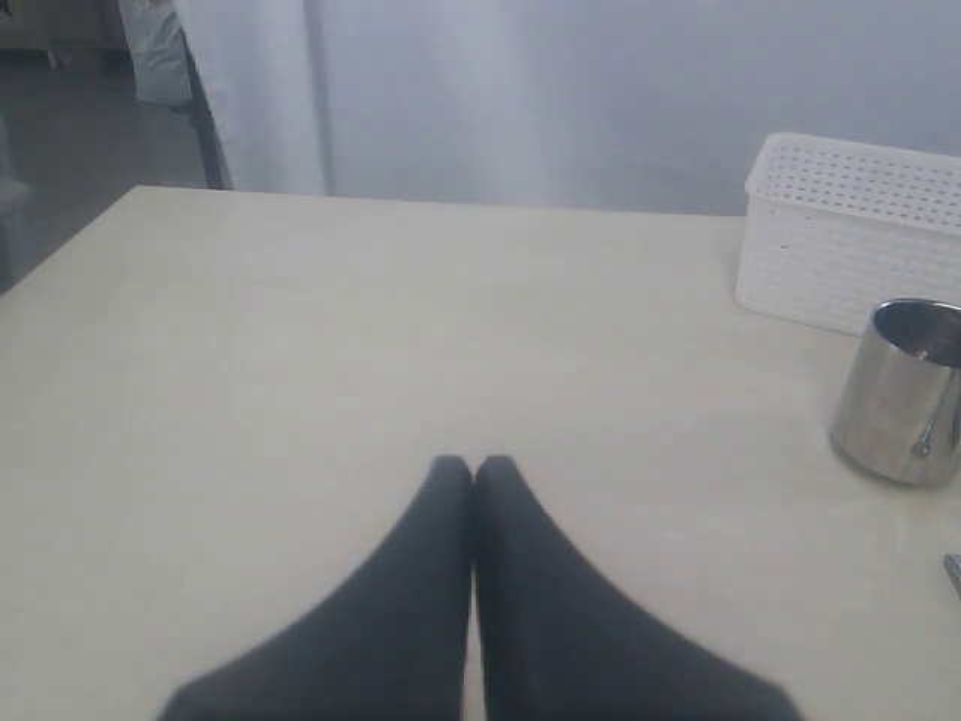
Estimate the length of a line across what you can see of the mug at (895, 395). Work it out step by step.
Actual size ≈ 9.8 cm
Edges: (895, 299), (895, 482)
Size in the image = 482 - 299 = 183 px
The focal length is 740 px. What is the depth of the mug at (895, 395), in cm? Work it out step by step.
Distance from the camera = focal length × actual size / size in the image = 740 × 9.8 / 183 = 39.6 cm
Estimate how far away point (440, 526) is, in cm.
8.9
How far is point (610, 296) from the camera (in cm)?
57.5
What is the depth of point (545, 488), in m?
0.395
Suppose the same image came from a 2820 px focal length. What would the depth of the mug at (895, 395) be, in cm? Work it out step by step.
Distance from the camera = focal length × actual size / size in the image = 2820 × 9.8 / 183 = 151.0 cm
